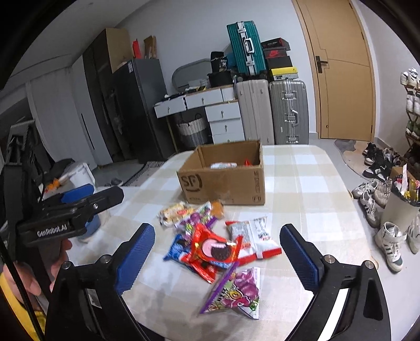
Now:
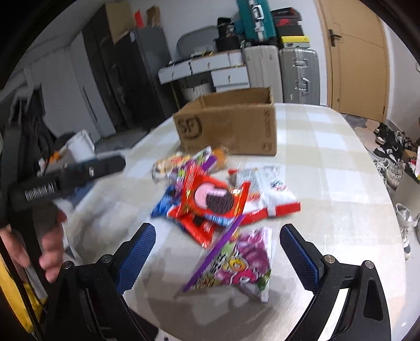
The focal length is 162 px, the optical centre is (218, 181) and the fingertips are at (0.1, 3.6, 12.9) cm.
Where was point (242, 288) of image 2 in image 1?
[239, 310]
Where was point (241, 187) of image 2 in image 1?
[235, 241]
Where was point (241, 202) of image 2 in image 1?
[236, 251]
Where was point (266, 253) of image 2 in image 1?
[256, 286]
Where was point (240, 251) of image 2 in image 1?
[237, 285]
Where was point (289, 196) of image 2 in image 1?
[273, 244]
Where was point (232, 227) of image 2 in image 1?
[231, 269]
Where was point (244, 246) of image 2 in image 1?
[239, 282]
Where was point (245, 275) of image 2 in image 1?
[240, 301]
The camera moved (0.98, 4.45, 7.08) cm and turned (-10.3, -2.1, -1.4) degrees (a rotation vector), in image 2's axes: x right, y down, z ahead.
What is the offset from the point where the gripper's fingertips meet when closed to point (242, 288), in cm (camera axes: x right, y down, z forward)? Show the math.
Same point in image 1: (239, 310)
Lens distortion: too large to triangulate
Depth by eye ≈ 15.2 cm
Right of the camera ≈ 2.7 cm
Down from the camera ≈ 12.1 cm
From the fingertips = (right, down, depth) − fingertips = (2.7, 12.1, 15.2) − (0.1, 3.6, 12.9) = (2.6, 8.5, 2.3) cm
Between the fingers? no
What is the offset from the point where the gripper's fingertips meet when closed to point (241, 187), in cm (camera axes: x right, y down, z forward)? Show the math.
Same point in image 1: (235, 241)
Lens distortion: too large to triangulate
Depth by eye ≈ 19.9 cm
Right of the camera = (x − centre x) × depth ÷ focal length = (241 − 218) × 19.9 ÷ 162 = 2.8 cm
Down from the camera = (y − centre y) × depth ÷ focal length = (187 − 181) × 19.9 ÷ 162 = 0.7 cm
From the fingertips = (right, down, depth) − fingertips = (2.8, 0.7, 19.9) − (0.1, 3.6, 12.9) = (2.7, -2.9, 7.0) cm
Between the fingers? no
